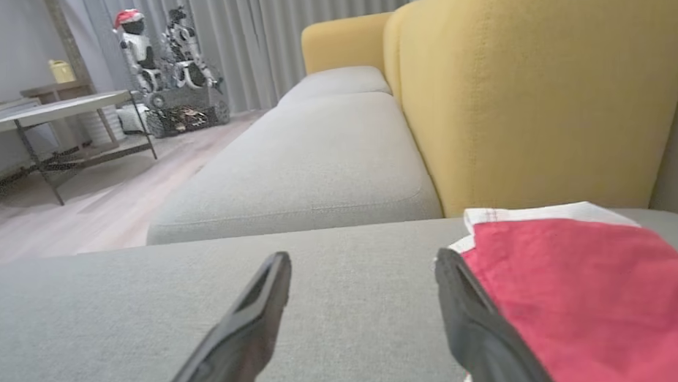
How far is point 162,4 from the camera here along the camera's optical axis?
11.531ft

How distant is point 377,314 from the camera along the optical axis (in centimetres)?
29.5

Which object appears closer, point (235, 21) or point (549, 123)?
point (549, 123)

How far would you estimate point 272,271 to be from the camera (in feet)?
0.324

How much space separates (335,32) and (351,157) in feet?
7.564

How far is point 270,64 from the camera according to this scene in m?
3.750

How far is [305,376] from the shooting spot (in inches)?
9.76

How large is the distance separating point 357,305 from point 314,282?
0.198 ft

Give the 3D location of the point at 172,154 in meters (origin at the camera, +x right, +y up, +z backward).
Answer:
(-1.166, 0.247, -2.625)

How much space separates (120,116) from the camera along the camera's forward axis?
3424 mm

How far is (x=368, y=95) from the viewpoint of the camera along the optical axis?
4.999 feet

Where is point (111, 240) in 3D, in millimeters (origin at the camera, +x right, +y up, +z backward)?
(-912, -200, -1467)

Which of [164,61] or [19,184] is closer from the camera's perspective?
[19,184]

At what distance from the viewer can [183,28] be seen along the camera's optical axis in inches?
130.63

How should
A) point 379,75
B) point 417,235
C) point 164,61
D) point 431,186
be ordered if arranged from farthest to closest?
point 164,61
point 379,75
point 431,186
point 417,235

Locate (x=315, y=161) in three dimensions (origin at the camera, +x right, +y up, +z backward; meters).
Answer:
(-0.049, 0.060, -0.769)

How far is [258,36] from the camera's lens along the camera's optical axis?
3.659 metres

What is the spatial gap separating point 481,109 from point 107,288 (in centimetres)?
52.2

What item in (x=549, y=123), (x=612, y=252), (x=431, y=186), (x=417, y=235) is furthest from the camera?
(x=431, y=186)

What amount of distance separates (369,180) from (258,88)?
342.4 cm

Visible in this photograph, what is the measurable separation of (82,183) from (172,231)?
2.060 m

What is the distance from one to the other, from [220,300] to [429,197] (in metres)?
0.427

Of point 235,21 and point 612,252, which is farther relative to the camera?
point 235,21
